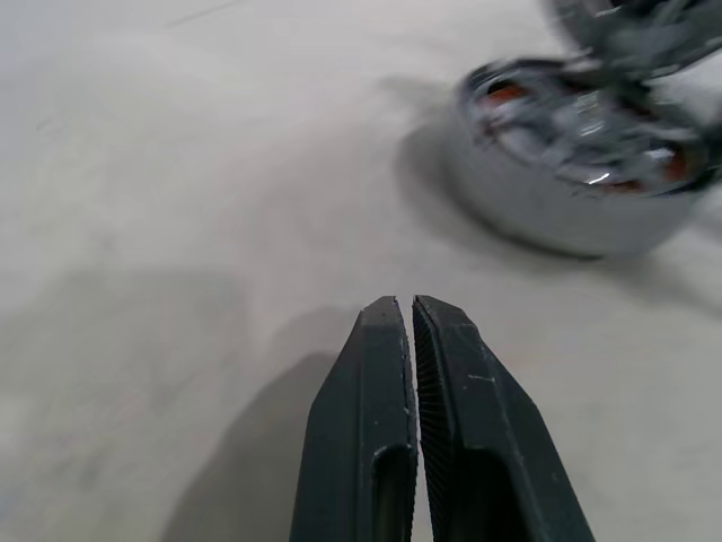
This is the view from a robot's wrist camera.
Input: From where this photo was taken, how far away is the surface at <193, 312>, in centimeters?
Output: Its depth is about 12.7 cm.
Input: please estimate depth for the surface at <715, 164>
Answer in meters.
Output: Its depth is about 0.147 m.
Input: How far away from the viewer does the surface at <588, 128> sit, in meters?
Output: Close to 0.153 m.
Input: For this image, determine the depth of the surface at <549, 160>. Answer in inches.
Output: About 5.7 in.
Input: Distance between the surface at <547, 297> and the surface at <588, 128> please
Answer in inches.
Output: Approximately 2.5 in.
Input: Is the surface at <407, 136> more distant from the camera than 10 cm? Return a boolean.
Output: True
